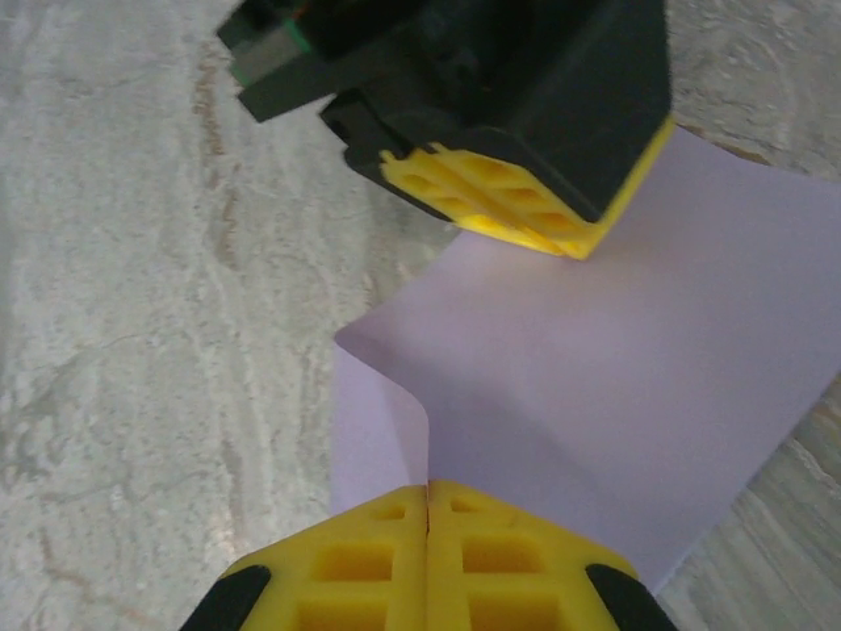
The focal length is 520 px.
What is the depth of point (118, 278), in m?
0.18
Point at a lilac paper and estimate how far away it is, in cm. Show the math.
Location: (611, 393)
Opposite edges: (400, 293), (816, 397)
Apparent span = √((816 - 400)² + (397 - 293)²) = 429 px
True span ≈ 10.9 cm
Distance from the camera = focal length · true span / apparent span = 520 · 10.9 / 429 = 13.2 cm
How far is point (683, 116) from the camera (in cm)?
16.0
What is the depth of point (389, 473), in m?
0.14
